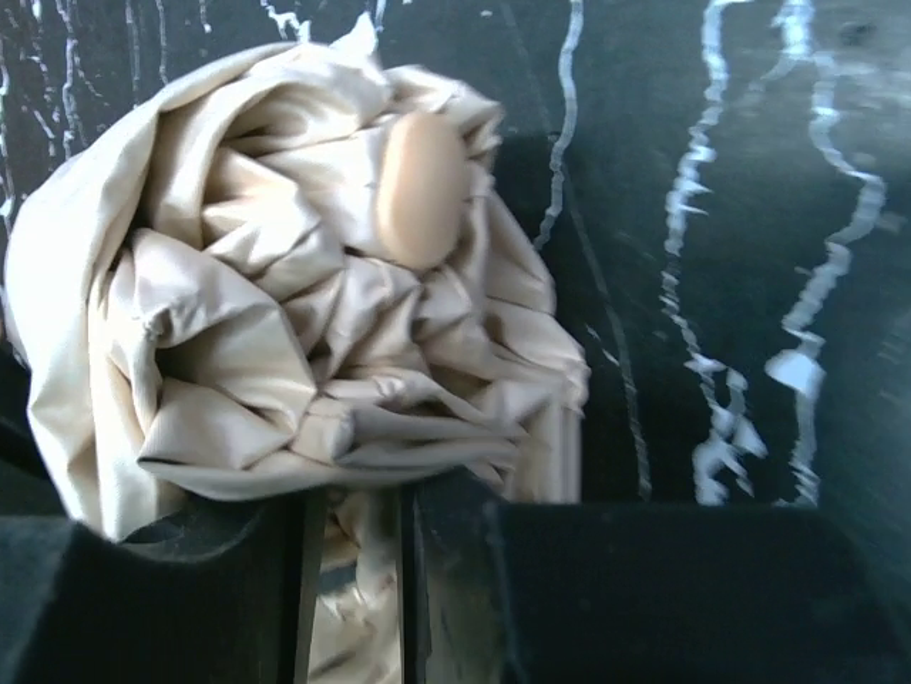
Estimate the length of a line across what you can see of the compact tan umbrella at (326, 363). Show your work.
True span ≈ 9.5 cm
Opposite edges: (44, 458), (550, 289)
Span in the image = √((550 - 44)² + (458 - 289)²) = 533 px
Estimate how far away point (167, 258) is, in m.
0.09
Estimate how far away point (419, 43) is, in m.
0.14
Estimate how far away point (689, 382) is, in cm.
12.1
